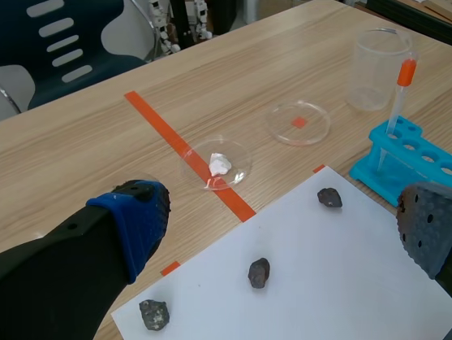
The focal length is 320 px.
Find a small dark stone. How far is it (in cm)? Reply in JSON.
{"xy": [153, 311], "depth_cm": 27.9}
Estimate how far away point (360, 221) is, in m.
0.36
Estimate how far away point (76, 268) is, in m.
0.07
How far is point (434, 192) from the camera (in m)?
0.09
